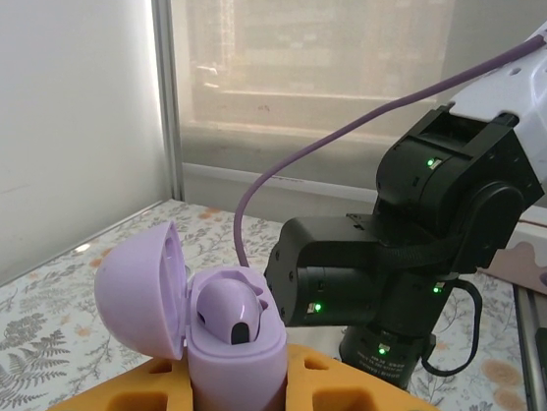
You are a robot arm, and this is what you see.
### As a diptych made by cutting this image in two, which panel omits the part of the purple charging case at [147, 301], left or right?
Right.

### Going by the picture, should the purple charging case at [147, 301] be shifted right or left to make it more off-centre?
Left.

